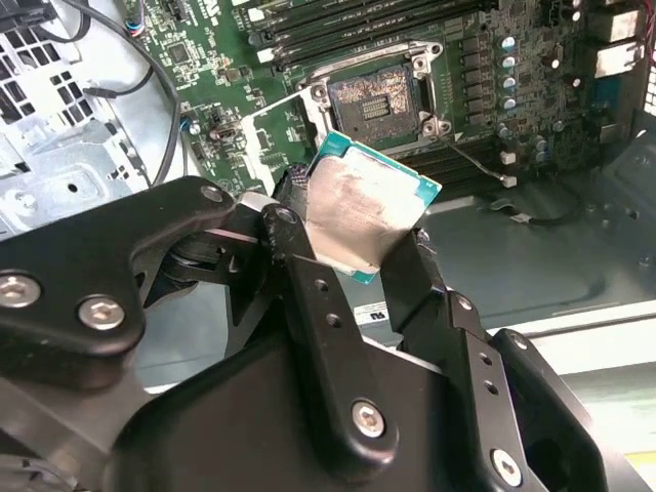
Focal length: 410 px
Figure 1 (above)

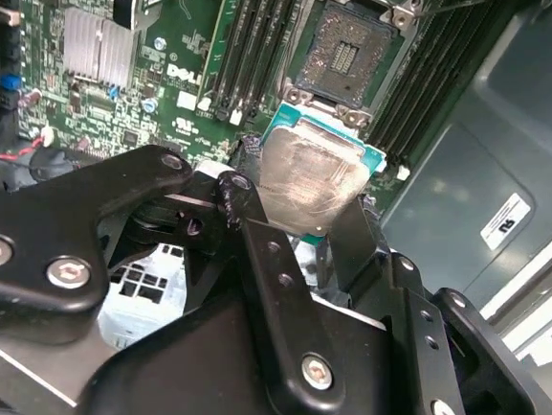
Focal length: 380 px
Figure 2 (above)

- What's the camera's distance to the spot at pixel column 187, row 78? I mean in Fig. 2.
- The camera is 271 millimeters from the spot at pixel column 187, row 78.
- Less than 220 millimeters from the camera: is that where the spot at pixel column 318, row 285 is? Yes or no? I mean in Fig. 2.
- no
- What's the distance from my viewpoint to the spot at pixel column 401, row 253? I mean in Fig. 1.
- I'd estimate 148 millimeters.
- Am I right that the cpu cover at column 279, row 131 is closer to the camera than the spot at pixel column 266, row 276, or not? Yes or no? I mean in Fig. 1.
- no
